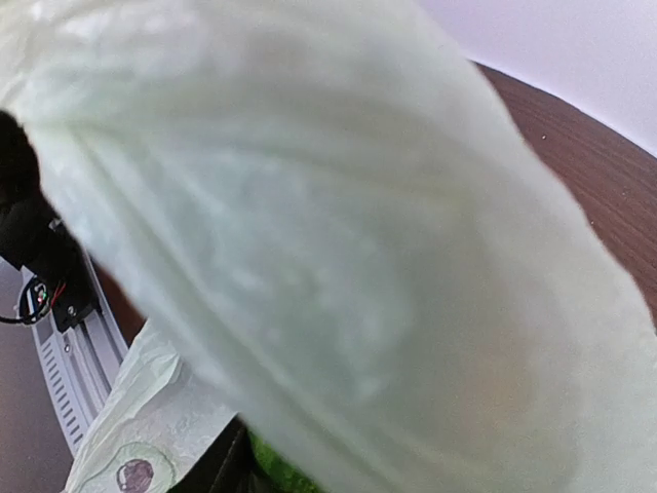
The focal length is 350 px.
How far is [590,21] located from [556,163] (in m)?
0.259

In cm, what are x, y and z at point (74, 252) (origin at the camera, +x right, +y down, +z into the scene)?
(-34.5, 1.0, 37.5)

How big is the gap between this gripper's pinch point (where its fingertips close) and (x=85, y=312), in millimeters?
382

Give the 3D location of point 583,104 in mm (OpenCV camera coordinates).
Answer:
(428, -240, 455)

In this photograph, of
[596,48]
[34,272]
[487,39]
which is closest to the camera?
[34,272]

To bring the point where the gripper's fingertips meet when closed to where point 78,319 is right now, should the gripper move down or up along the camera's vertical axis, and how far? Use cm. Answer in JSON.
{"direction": "down", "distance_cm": 3.5}

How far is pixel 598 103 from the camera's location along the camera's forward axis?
1.414ft

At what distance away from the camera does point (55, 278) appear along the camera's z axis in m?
0.348

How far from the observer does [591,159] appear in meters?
0.387

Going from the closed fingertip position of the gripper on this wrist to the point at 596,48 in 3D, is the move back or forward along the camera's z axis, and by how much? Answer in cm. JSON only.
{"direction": "forward", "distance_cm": 28.5}

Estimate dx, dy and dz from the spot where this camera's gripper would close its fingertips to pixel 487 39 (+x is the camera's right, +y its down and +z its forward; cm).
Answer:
(28.1, -43.1, 43.0)

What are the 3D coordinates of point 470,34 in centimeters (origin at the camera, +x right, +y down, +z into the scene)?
(25.9, -39.5, 53.9)

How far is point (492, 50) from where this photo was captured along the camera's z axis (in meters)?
0.530

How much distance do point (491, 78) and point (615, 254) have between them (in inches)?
14.52

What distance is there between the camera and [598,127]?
1.390 feet

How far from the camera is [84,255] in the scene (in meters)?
0.391

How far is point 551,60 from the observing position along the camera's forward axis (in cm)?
45.3

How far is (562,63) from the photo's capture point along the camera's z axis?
442mm

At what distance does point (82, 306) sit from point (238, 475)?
389 mm

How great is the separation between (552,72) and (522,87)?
0.223 feet

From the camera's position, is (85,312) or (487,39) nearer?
(85,312)

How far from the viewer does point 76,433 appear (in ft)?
0.837

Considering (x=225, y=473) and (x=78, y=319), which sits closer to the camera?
(x=225, y=473)

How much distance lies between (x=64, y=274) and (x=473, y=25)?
77.1cm

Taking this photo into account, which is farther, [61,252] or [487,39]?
[487,39]

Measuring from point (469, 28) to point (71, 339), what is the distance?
0.794 meters

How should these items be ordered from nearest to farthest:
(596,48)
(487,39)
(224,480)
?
(224,480) < (596,48) < (487,39)
